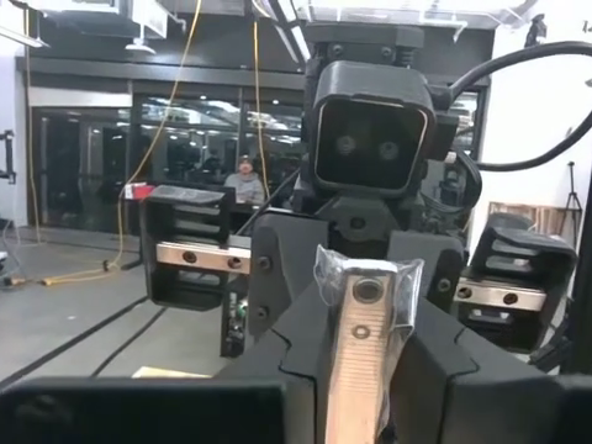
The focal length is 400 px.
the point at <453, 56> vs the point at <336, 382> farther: point at <453, 56>
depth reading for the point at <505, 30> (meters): 4.3
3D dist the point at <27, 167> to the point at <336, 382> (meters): 5.8
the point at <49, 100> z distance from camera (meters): 4.9
